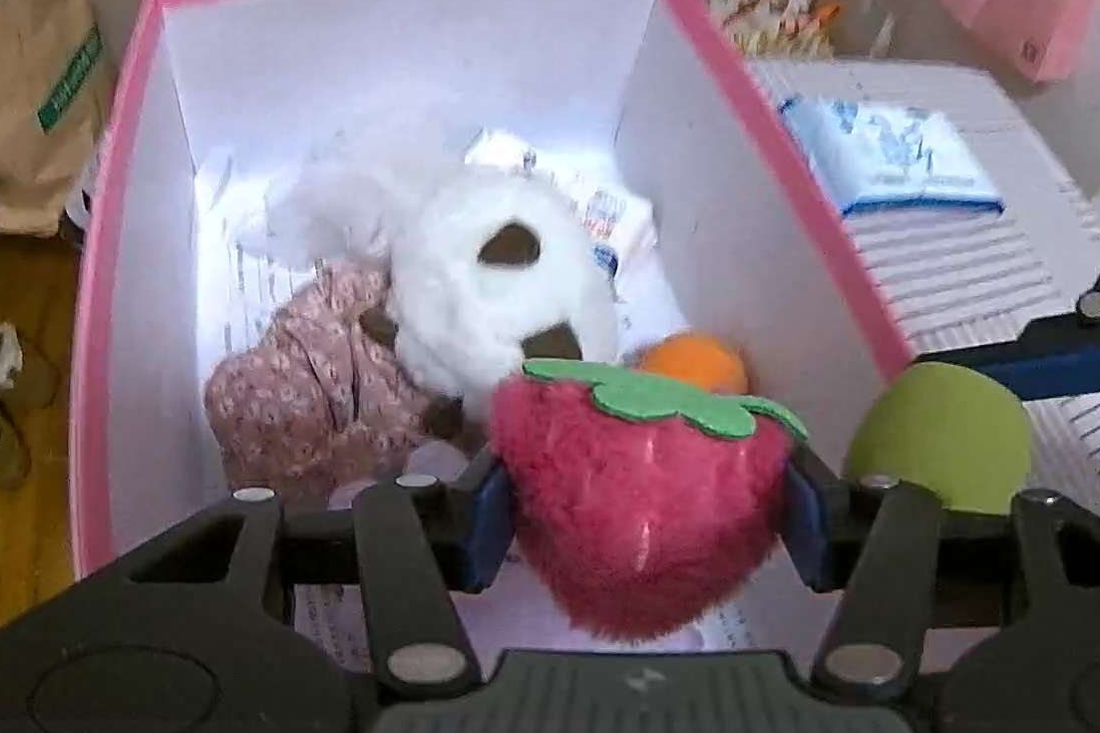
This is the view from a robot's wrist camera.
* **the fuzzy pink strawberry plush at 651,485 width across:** 5 centimeters
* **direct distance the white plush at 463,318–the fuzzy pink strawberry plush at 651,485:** 11 centimeters
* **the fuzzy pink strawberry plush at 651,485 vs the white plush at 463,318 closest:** The fuzzy pink strawberry plush
